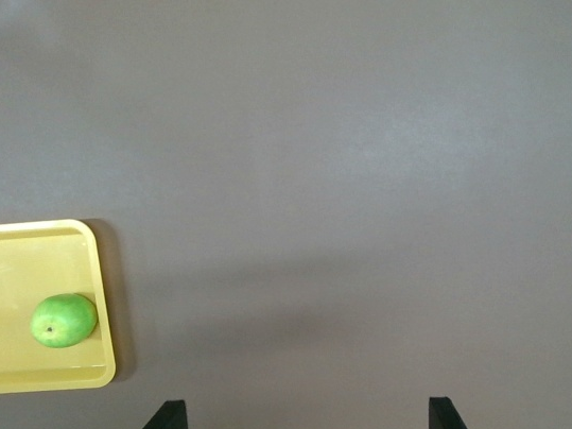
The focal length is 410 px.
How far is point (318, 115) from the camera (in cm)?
58.8
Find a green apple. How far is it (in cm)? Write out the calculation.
Pixel: (65, 318)
Endpoints: (63, 294), (63, 346)
Apparent size = 346 - 294 = 52 px
Actual size ≈ 7.5 cm
Distance from the camera = focal length * actual size / apparent size = 410 * 7.5 / 52 = 59.1 cm
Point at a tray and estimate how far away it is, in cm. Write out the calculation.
Pixel: (44, 259)
Endpoints: (44, 221), (55, 389)
Apparent size = sqrt((55 - 44)^2 + (389 - 221)^2) = 168 px
Actual size ≈ 26.4 cm
Distance from the camera = focal length * actual size / apparent size = 410 * 26.4 / 168 = 64.4 cm
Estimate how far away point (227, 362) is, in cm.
65.3
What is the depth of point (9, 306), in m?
0.648
